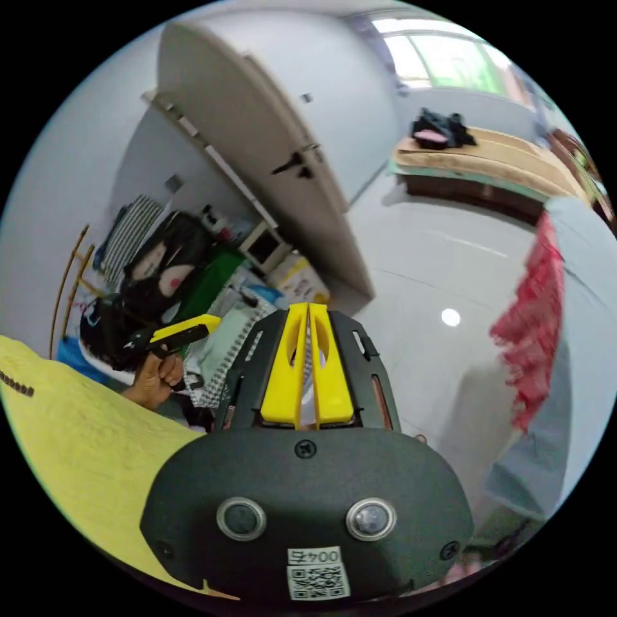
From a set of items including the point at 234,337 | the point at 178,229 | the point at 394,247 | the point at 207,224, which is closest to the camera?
the point at 234,337

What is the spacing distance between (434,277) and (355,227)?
1.088 metres

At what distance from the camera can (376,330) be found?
1.214 metres

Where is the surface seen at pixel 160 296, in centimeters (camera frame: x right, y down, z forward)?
(-73.2, -8.9, 70.2)

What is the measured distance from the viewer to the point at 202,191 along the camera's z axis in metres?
1.010

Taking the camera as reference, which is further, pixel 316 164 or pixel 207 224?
pixel 207 224

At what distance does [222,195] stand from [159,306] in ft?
3.121

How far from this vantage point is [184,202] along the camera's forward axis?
97.2 cm

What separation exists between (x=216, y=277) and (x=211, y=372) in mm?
470

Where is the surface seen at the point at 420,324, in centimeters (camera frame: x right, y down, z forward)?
(74.5, 6.7, 105.9)

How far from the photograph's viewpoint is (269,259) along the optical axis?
116.7 centimetres

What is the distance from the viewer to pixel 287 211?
1.168 m

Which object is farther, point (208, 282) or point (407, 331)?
point (407, 331)

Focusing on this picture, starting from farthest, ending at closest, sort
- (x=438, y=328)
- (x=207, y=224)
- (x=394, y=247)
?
1. (x=394, y=247)
2. (x=438, y=328)
3. (x=207, y=224)

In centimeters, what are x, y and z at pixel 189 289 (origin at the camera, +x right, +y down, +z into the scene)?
(-58.8, -12.5, 76.8)

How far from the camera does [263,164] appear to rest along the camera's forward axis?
798 mm

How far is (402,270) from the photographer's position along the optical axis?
4.333ft

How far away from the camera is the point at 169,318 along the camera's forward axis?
0.752m

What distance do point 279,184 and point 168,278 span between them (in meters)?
0.812

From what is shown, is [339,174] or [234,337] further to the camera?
[339,174]

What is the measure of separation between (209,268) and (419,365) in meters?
1.214

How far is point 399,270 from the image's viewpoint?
1333 millimetres

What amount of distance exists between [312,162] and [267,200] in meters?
0.814
